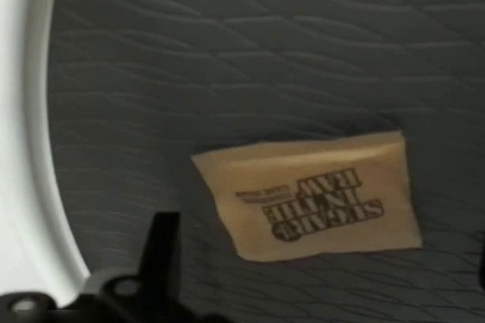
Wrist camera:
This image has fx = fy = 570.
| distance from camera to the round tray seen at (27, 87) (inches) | 6 |
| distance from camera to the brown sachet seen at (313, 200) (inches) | 7 |
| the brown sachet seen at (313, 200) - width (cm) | 6 |
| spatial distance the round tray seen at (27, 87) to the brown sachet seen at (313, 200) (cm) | 9 |
